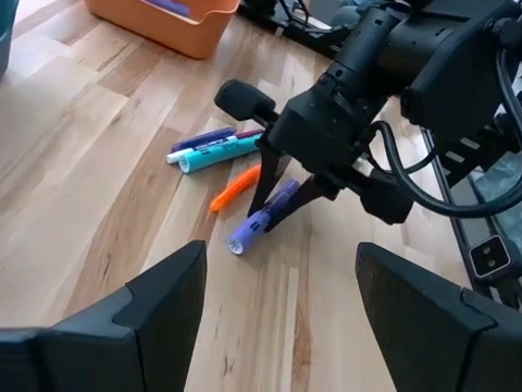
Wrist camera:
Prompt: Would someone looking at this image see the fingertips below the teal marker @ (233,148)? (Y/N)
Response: Y.

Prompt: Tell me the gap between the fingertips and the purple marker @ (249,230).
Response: About 21.2cm straight-line.

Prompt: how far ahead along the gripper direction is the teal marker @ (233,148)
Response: About 28.1cm along the axis.

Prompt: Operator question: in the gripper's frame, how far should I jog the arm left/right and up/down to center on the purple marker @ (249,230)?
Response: Shift 1.6cm to the left and 8.0cm down.

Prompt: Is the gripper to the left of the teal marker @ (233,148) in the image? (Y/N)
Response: N.

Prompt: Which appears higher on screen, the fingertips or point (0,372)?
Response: In the picture, the fingertips appear higher than point (0,372).

